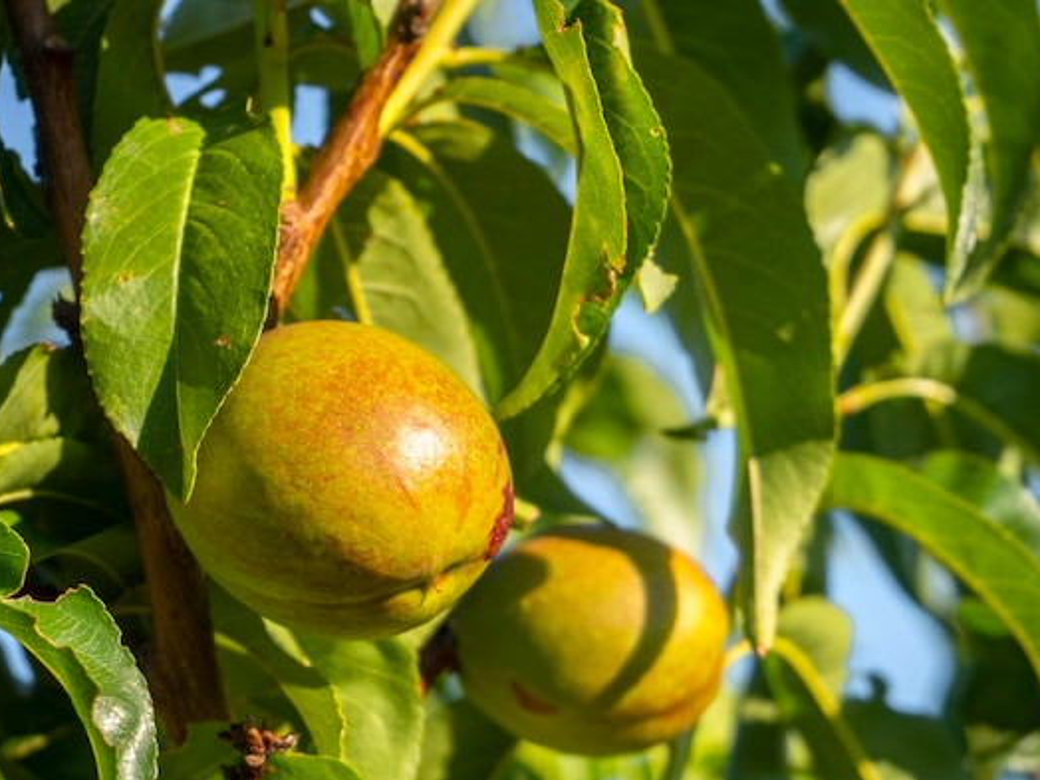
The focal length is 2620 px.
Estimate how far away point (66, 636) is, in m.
0.378
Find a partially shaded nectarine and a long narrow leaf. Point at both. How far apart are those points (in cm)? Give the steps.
Partially shaded nectarine: at (348, 485), depth ≈ 40.6 cm
Long narrow leaf: at (753, 316), depth ≈ 51.0 cm
Offset across the image ≈ 7.8 cm
Depth offset = 51.0 − 40.6 = 10.4 cm
Straight-line distance = √(offset across the image² + depth offset²) = √(7.8² + 10.4²) = 13.0 cm
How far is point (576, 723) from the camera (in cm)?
51.6
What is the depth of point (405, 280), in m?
0.526
